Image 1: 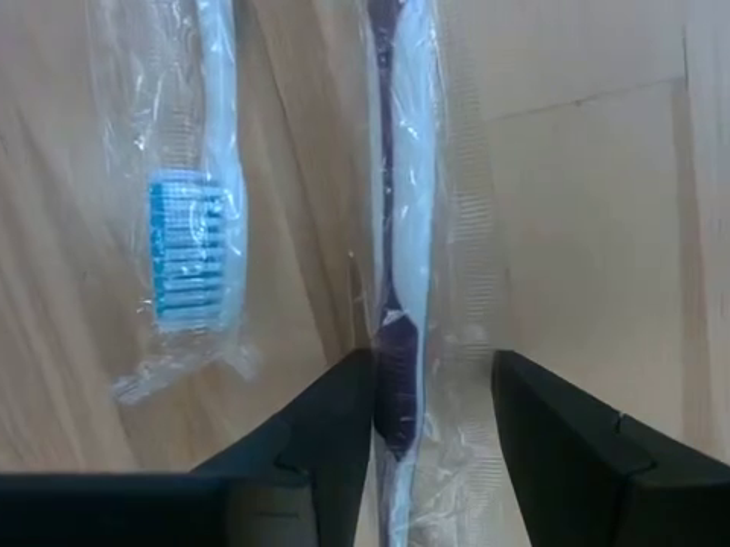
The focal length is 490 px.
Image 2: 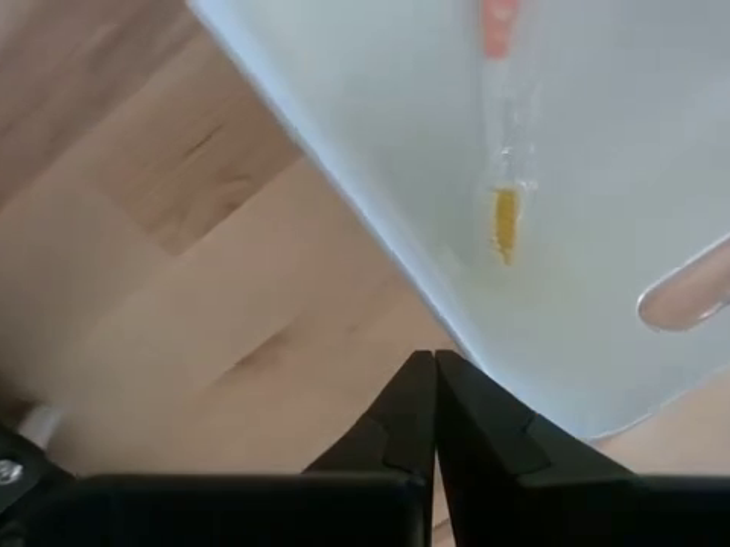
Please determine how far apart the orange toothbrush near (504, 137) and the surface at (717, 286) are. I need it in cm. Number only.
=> 12.2
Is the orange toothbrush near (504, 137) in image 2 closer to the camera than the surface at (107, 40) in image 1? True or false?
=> False
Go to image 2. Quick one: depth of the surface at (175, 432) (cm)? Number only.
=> 19.6
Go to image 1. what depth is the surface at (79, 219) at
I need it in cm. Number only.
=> 10.7
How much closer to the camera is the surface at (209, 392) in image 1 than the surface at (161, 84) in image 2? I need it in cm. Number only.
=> 2.6
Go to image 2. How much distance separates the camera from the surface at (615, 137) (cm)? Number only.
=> 16.2
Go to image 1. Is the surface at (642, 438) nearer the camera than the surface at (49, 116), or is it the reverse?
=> surface at (642, 438)
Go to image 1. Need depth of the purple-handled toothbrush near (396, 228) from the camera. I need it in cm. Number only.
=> 10.8
